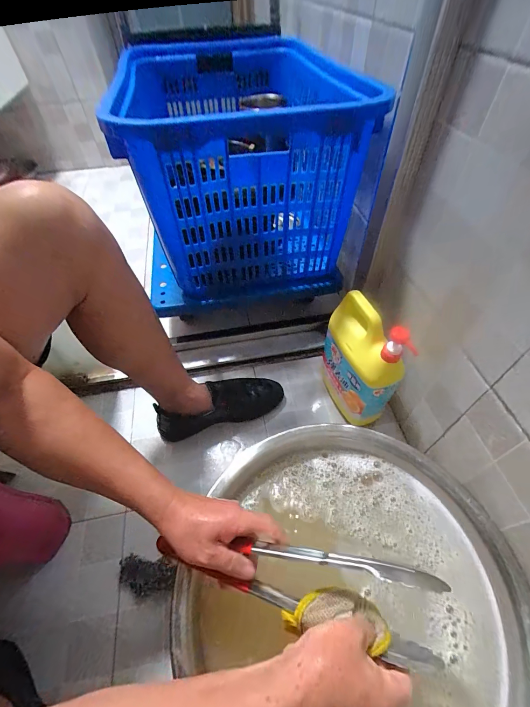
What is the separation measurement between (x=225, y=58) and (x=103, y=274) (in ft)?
2.07

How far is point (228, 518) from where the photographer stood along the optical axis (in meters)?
0.37

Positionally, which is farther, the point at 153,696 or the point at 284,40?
the point at 284,40

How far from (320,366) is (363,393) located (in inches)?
8.12

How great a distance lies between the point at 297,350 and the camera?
809 millimetres

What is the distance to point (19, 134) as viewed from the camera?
4.327ft

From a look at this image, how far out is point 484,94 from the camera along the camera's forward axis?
1.210ft

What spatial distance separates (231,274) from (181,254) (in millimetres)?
108

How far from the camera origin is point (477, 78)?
35.4cm

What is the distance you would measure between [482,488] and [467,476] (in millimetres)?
35

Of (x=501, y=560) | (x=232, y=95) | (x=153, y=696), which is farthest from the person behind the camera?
(x=232, y=95)

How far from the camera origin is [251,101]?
0.80 metres

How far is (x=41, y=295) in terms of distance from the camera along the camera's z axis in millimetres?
419

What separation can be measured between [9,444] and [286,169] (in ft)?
1.75

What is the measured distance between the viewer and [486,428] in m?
0.45

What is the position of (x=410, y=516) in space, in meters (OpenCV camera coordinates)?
(0.227, 0.255, 0.492)

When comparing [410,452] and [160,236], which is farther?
[160,236]

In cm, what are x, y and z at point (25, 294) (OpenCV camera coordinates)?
(-31.4, -7.7, 41.2)

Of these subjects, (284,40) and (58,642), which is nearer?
(58,642)

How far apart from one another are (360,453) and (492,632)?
0.27 meters

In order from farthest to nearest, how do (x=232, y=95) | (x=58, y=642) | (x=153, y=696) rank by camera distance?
(x=232, y=95)
(x=58, y=642)
(x=153, y=696)

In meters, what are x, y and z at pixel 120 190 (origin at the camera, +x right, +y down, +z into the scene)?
(-0.596, -0.671, 1.293)

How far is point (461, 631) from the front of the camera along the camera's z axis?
1.344 ft
